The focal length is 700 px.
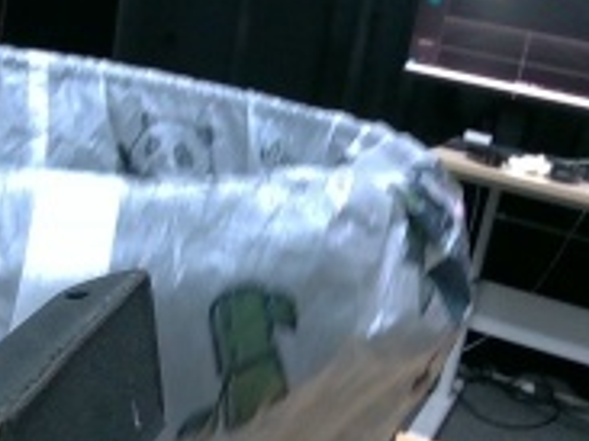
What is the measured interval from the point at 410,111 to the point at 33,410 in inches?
84.25

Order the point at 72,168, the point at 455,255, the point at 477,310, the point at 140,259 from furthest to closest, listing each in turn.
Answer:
the point at 477,310
the point at 72,168
the point at 455,255
the point at 140,259

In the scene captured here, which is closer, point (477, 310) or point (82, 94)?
point (82, 94)

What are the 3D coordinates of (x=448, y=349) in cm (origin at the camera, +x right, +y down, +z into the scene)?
(4.0, 3.4, 17.8)

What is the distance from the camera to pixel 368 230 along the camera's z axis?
142 mm

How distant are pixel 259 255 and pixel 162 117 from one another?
22.4cm

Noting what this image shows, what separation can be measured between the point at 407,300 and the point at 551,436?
189.8 centimetres

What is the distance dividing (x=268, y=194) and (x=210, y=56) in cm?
158.8

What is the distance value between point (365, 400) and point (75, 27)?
59.32 inches

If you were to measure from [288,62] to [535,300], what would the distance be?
92.6 centimetres

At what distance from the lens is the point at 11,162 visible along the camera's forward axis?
32.1cm

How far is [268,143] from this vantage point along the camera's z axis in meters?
0.311

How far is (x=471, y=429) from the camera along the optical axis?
1812 millimetres

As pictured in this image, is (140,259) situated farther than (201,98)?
No

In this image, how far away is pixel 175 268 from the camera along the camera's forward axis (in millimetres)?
120

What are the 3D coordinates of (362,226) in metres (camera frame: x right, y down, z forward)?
(0.014, 0.001, 0.140)

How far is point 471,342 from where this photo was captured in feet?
6.551

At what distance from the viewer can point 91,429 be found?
0.075 meters

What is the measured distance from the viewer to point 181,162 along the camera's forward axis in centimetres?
33.3

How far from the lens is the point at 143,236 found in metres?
0.122

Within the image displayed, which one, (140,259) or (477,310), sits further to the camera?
(477,310)

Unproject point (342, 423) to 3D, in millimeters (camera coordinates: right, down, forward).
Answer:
(12, 48, 164)

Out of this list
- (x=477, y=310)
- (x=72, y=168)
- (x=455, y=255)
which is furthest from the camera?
(x=477, y=310)
